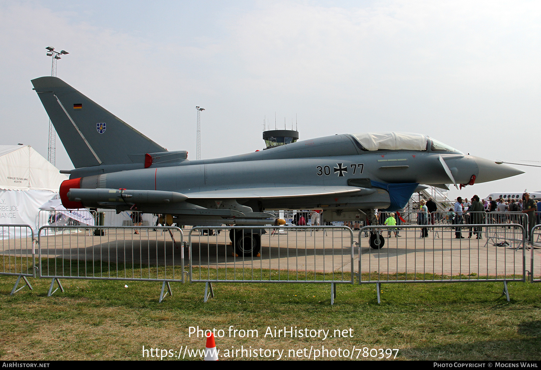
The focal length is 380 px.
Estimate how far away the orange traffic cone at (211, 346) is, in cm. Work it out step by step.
Edges: (210, 332), (211, 360)
Real size ≈ 23.3 cm
Size in pixels = √((211 - 210)² + (360 - 332)²) = 28 px
Depth = focal length · real size / size in pixels = 380 · 23.3 / 28 = 316.2 cm
